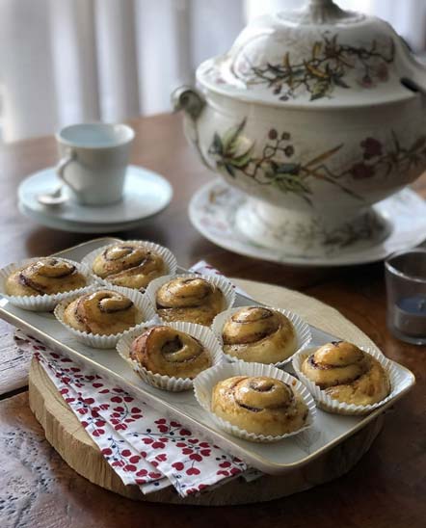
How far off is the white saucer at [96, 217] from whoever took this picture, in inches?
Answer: 48.8 in
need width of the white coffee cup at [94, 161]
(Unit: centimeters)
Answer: 7.6 cm
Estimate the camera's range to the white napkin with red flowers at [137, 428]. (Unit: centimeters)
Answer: 90.3 cm
